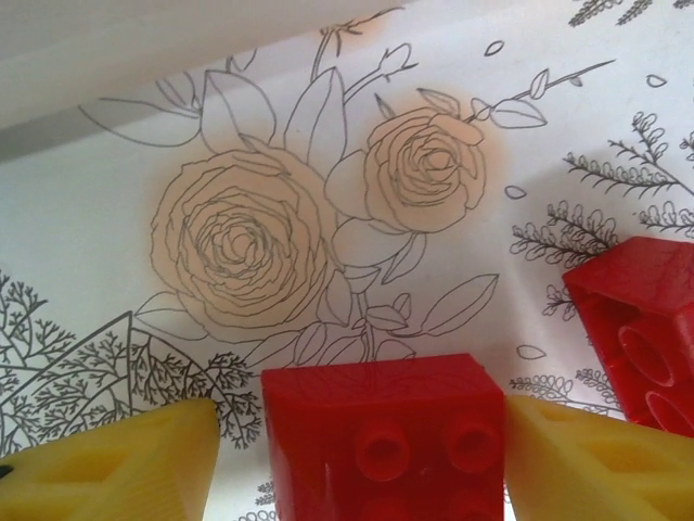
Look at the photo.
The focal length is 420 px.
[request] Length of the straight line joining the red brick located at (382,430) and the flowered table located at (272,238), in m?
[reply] Straight line: 0.044 meters.
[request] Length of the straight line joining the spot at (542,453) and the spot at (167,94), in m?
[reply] Straight line: 0.097 meters.
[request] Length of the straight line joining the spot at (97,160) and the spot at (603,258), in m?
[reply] Straight line: 0.109 meters.
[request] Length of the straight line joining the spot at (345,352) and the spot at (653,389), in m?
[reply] Straight line: 0.063 meters.
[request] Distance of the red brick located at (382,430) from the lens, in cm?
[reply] 7.3 centimeters.
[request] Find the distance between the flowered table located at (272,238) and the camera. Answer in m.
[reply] Depth: 0.090 meters.
